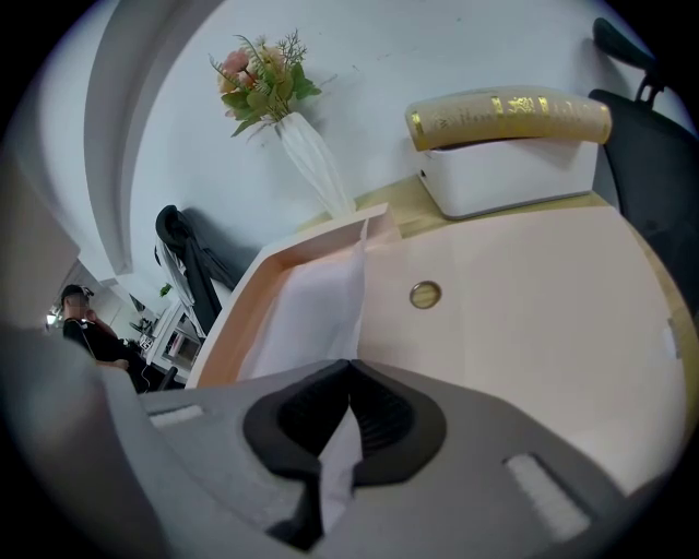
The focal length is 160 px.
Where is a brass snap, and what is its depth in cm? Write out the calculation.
Position in the image: (425, 292)
Edge pixels: (410, 302), (439, 288)
Size in pixels = √((439 - 410)² + (302 - 288)²) = 32 px
True size ≈ 3.0 cm
Depth = focal length · true size / size in pixels = 160 · 3.0 / 32 = 15.0 cm
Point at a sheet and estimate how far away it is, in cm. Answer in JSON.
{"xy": [310, 310], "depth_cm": 20.0}
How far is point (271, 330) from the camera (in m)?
0.209
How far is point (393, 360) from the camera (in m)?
0.125
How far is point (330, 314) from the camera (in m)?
0.182
